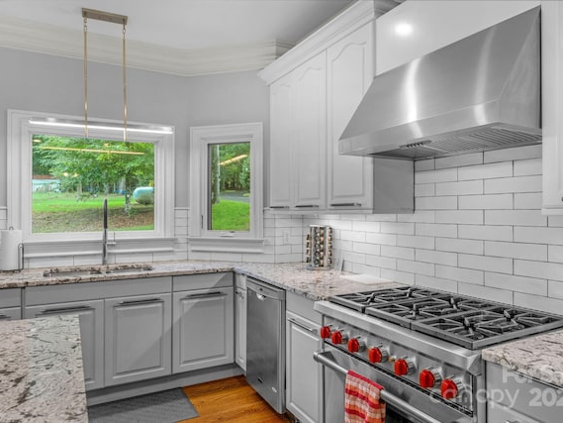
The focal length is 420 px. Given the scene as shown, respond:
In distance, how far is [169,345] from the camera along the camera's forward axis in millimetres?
3305

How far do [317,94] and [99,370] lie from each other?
2542 millimetres

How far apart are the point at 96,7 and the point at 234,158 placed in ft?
5.34

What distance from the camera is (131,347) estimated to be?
10.4 feet

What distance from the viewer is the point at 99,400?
3.14m

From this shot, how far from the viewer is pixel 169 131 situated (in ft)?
11.8

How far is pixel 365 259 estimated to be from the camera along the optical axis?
3.04 meters

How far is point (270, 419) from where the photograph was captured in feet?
9.33

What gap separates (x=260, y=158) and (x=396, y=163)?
1567 millimetres

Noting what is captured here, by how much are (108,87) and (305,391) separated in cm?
305

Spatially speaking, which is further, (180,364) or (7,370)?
(180,364)

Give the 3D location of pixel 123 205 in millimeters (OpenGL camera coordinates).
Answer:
(-1482, 56, -3942)

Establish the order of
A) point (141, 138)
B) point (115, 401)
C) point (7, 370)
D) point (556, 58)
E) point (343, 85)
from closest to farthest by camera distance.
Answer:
point (7, 370) → point (556, 58) → point (343, 85) → point (115, 401) → point (141, 138)

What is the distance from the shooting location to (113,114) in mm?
3784

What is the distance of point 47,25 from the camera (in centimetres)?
348

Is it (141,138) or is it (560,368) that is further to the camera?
(141,138)

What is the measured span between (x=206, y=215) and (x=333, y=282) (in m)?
1.75

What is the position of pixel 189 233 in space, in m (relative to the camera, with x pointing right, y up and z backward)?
(-0.88, -0.21, -4.03)

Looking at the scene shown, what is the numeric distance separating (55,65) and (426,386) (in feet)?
12.2

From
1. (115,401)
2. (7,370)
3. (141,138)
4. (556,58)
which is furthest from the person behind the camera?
(141,138)

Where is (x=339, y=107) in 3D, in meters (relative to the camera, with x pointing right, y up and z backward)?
(0.38, 0.68, -2.73)

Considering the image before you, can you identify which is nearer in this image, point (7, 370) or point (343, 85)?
point (7, 370)

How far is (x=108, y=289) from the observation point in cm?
311
